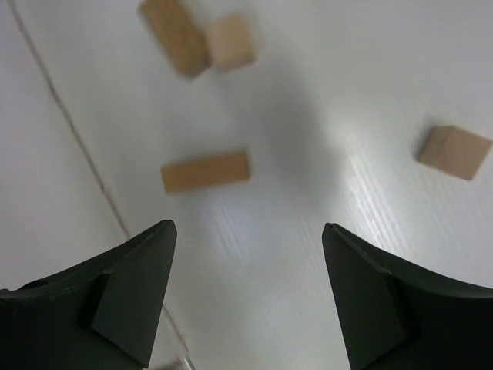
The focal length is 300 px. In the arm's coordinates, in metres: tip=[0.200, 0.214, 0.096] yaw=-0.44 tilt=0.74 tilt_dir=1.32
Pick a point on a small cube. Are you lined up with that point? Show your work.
Small cube: at (454, 150)
Spot straight below the gripper: (270, 197)
Offset right in the picture ≈ 0.133 m
Offset up in the picture ≈ 0.039 m
Picture right, in the arm's axes = (cos(yaw), sin(yaw)) = (cos(-0.44), sin(-0.44)) = (0.905, -0.426)
Picture up, in the arm's axes = (-sin(yaw), cos(yaw)) = (0.426, 0.905)
Move = offset right × picture right + offset up × picture up = 0.133 × (0.905, -0.426) + 0.039 × (0.426, 0.905) = (0.137, -0.021) m
Target = tip + move = (0.200, 0.214) + (0.137, -0.021) = (0.337, 0.193) m
Distance to move = √(0.137² + (-0.021)²) = 0.139 m
Lined up (within 0.02 m)? 0.139 ≥ 0.02, so no
